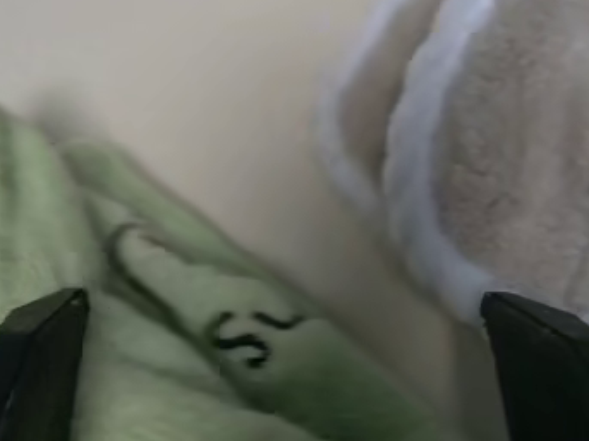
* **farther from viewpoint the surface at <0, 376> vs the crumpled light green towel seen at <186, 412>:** crumpled light green towel seen at <186, 412>
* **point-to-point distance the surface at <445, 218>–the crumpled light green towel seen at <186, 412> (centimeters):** 8
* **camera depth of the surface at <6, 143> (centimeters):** 17
